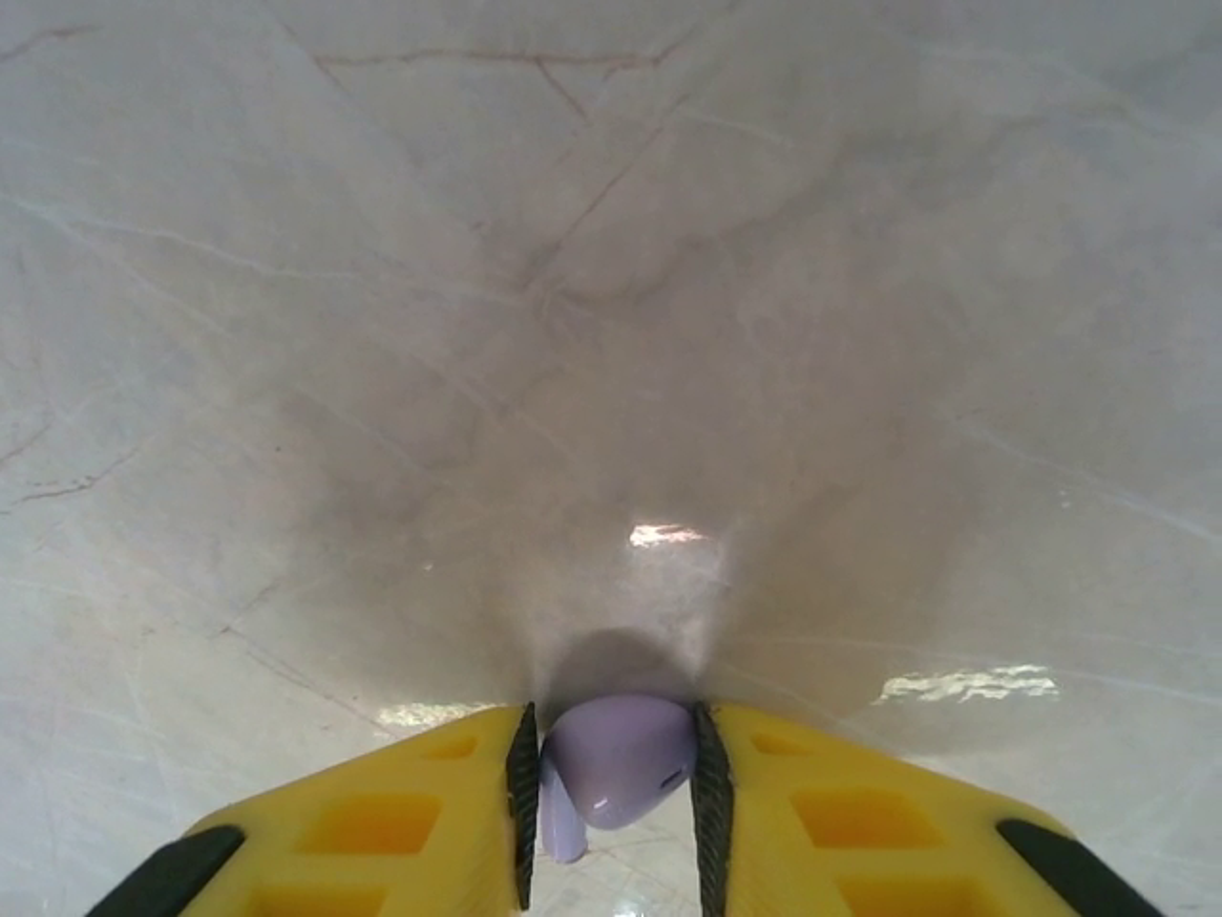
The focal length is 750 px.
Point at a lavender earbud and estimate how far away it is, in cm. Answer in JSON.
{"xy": [615, 761], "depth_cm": 8.8}
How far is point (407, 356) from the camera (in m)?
0.071
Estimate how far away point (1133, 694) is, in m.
0.081
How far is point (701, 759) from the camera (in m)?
0.085
